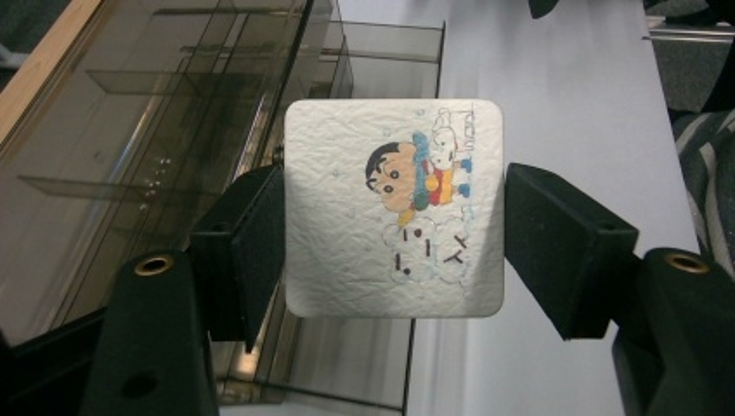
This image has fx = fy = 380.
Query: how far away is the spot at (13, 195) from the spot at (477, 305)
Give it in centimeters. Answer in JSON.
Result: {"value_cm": 22.5}
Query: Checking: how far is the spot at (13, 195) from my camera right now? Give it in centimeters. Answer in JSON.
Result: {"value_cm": 18.6}
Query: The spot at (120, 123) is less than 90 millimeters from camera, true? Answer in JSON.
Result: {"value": false}
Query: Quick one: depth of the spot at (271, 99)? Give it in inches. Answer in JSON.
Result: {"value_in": 6.8}
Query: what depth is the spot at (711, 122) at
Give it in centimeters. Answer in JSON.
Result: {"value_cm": 35.1}
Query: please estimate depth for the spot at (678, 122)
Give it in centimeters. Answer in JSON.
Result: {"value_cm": 35.9}
